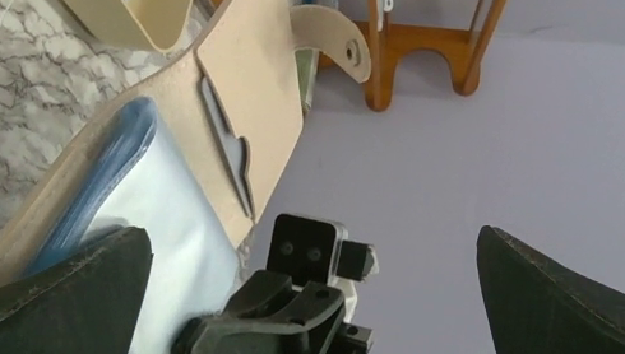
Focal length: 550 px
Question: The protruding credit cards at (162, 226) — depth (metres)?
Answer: 0.164 metres

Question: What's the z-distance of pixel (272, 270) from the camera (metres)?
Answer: 0.335 metres

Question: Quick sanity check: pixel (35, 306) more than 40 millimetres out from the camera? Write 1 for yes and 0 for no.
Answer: 1

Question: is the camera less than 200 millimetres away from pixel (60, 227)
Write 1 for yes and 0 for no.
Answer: 1

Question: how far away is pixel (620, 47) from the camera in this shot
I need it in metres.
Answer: 0.879 metres

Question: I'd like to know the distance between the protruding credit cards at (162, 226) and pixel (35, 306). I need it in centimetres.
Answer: 7.1 centimetres

